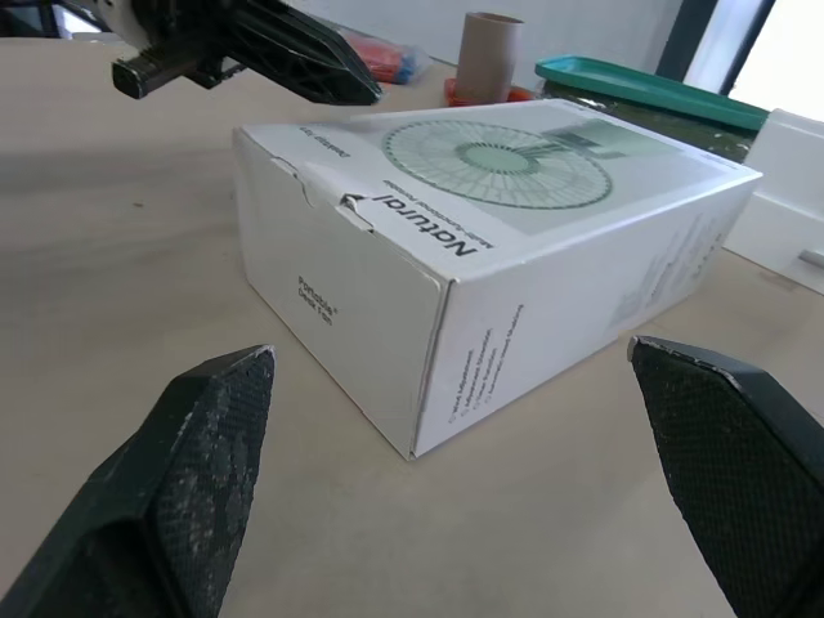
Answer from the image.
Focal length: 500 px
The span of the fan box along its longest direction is 25.2 cm.
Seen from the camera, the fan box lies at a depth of 15.5 cm.
